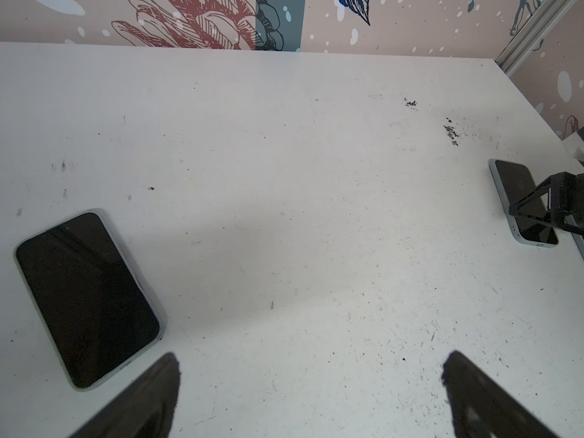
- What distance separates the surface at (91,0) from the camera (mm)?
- 393 mm
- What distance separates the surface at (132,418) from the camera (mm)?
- 75 mm
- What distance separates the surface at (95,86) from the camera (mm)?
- 386 mm
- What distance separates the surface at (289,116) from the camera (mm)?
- 423 mm
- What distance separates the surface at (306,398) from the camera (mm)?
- 256 mm
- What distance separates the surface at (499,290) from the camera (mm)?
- 342 mm
